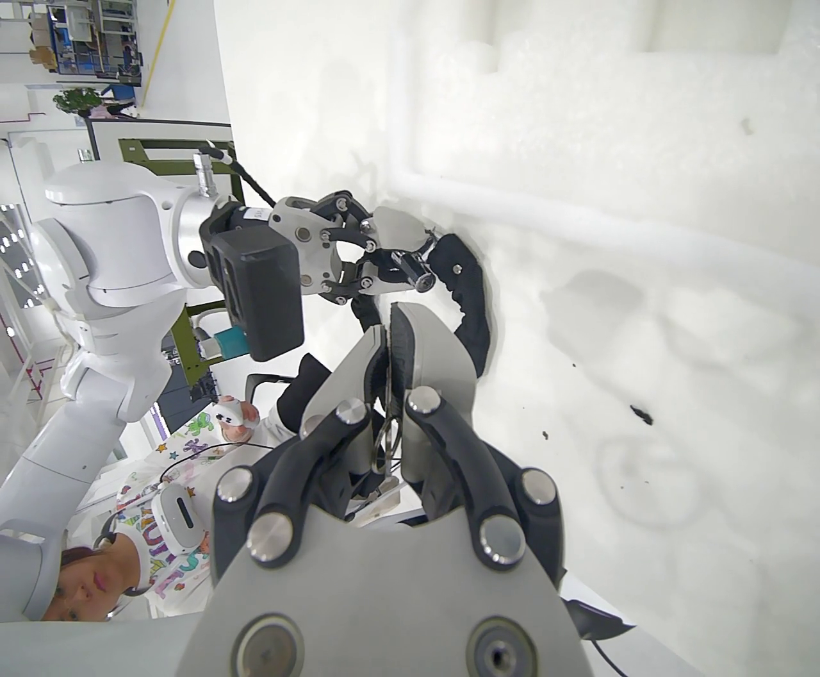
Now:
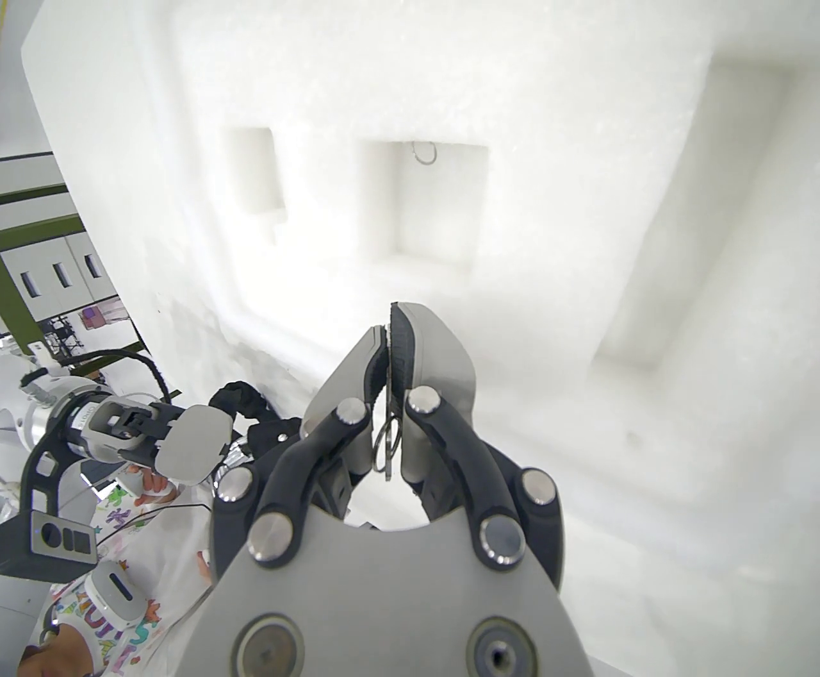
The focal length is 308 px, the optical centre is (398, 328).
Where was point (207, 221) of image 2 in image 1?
[404, 70]
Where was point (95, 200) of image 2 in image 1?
[249, 133]
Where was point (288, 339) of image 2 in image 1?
[460, 200]
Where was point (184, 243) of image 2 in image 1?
[336, 152]
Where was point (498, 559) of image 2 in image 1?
on the gripper
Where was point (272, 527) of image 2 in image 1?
on the gripper
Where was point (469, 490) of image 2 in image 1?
on the gripper
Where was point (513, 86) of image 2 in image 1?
out of view
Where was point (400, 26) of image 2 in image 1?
out of view
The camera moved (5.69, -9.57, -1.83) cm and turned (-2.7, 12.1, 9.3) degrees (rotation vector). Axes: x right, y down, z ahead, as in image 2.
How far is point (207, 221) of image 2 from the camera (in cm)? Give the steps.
Match in image 1: (404, 70)
Lens distortion: too large to triangulate
Estimated depth ≈ 18.3 cm
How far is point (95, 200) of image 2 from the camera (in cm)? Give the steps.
Match in image 1: (249, 133)
Lens distortion: too large to triangulate
Estimated depth ≈ 40.5 cm
